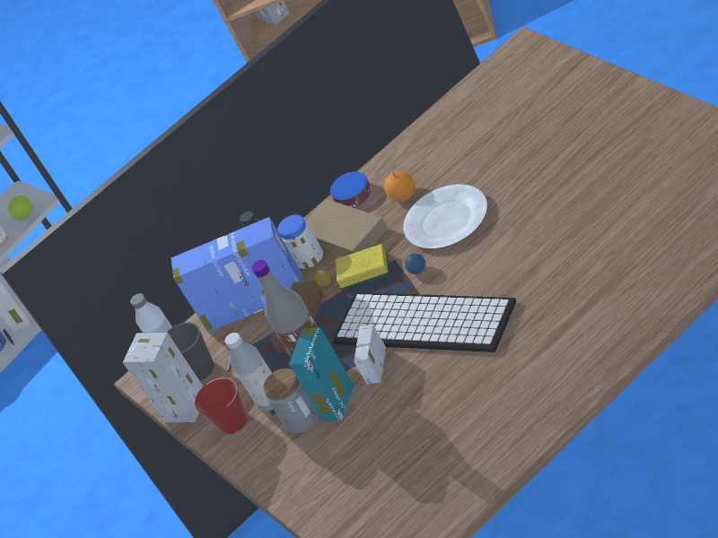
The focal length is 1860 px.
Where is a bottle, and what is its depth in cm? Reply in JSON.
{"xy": [249, 368], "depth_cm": 356.7}
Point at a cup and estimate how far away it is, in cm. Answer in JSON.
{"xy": [193, 348], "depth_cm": 371.9}
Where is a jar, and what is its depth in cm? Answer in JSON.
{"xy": [300, 241], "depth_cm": 384.3}
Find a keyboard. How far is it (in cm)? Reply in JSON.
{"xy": [428, 320], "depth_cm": 363.0}
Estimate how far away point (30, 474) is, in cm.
506.8
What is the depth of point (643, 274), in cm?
352.2
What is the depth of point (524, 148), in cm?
390.7
